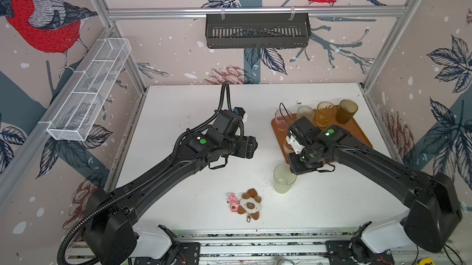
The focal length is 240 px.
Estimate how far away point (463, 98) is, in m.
0.70
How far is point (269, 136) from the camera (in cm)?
102.6
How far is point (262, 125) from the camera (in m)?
1.06
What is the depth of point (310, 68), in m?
1.20
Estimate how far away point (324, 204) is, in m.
0.85
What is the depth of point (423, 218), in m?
0.41
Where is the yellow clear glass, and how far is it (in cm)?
(324, 109), 105.9 cm
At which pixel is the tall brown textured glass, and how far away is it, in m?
(347, 108), 1.060 m
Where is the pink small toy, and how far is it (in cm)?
(234, 204), 81.3 cm
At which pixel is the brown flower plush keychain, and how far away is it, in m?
(250, 204), 0.817 m
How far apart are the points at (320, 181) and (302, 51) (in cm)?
59.3
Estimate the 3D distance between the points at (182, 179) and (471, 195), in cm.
82.0
